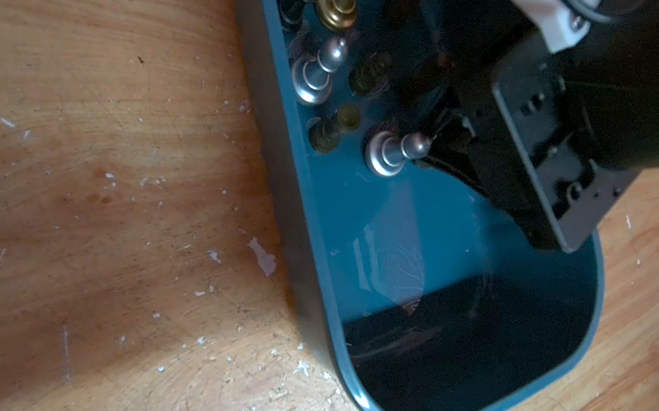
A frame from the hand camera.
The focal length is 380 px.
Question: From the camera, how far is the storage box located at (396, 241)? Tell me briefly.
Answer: Depth: 22.7 centimeters.

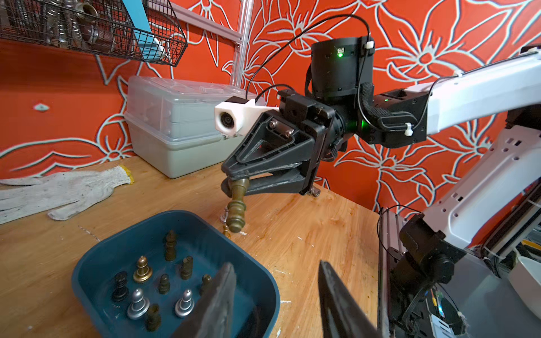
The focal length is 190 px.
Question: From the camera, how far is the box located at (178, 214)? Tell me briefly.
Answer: Depth: 34.1 centimeters.

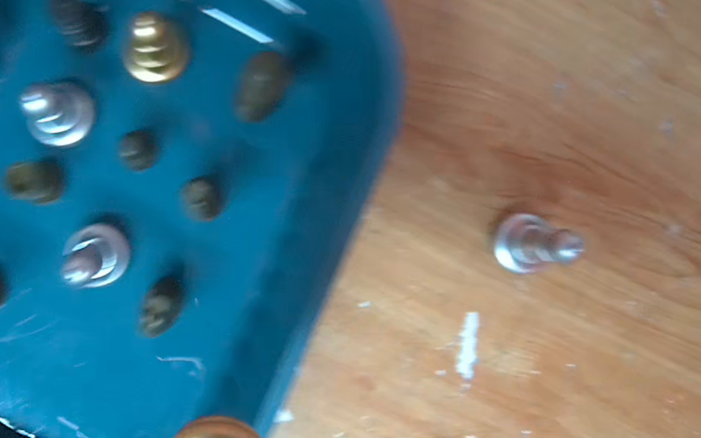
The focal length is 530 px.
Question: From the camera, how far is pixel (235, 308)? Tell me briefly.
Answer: Depth: 23.0 centimeters.

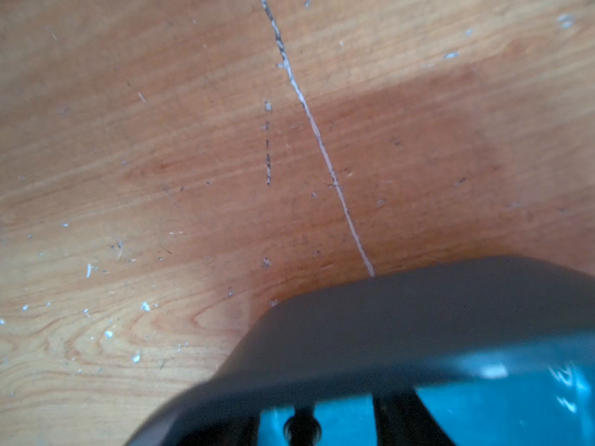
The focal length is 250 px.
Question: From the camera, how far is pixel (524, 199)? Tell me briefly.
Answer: Depth: 8.8 centimeters.

